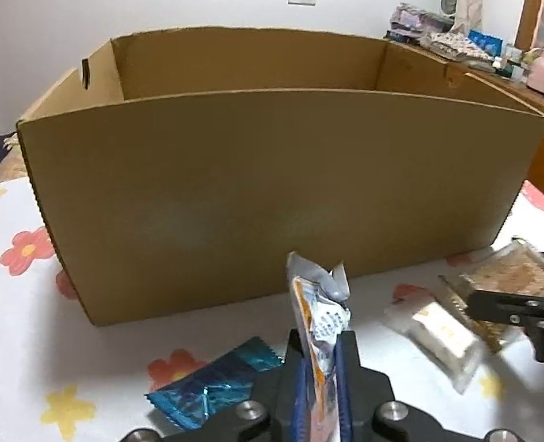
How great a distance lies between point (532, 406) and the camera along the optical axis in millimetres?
138

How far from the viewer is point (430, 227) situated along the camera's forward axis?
21.1 centimetres

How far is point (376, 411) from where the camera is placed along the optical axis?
0.237 feet

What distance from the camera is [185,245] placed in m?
0.16

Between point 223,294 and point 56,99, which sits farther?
point 223,294

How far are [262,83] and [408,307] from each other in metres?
0.27

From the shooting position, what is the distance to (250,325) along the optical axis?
7.45 inches

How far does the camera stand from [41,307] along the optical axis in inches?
7.36

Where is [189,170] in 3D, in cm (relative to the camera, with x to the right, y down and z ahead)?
(-3.4, -2.1, 14.0)

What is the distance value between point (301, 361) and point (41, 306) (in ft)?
0.60

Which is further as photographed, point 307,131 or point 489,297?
point 489,297

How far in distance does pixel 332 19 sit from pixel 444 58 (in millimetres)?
736

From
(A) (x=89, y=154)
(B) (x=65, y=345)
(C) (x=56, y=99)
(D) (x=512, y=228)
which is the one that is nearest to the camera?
(A) (x=89, y=154)

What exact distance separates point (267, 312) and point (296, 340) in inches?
3.39

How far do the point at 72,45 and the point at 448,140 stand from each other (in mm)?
2075

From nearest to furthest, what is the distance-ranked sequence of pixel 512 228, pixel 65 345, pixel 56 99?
pixel 56 99 < pixel 65 345 < pixel 512 228

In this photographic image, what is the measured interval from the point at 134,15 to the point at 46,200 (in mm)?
1953

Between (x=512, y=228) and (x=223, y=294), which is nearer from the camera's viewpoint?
(x=223, y=294)

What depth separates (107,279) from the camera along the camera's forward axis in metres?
0.16

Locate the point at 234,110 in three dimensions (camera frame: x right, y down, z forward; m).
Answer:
(-0.015, -0.042, 0.130)

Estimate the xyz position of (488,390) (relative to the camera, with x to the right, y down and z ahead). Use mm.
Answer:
(118, 94, 152)

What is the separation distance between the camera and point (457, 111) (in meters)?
0.16

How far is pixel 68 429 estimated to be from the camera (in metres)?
0.13
